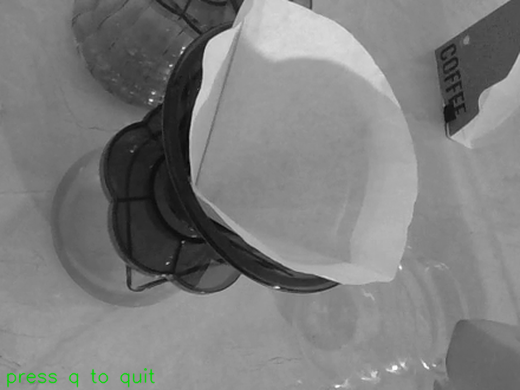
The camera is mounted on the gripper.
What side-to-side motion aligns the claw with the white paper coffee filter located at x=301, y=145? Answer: 40 mm right
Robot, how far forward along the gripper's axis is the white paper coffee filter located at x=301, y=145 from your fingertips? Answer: 123 mm
